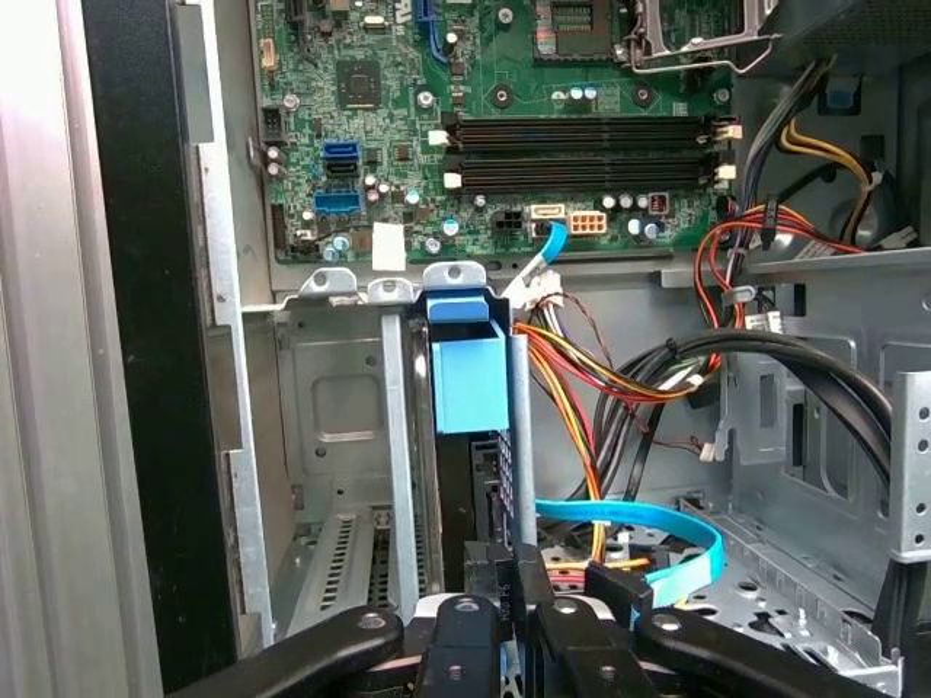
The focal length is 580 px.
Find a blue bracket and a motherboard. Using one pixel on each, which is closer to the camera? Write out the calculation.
Blue bracket: at (470, 367), depth ≈ 16.3 cm
Motherboard: at (451, 127), depth ≈ 27.6 cm
Compare the depths: 16.3 < 27.6
Answer: blue bracket
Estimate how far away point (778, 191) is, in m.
0.326
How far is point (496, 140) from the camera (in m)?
0.290
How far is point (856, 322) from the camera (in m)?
0.234
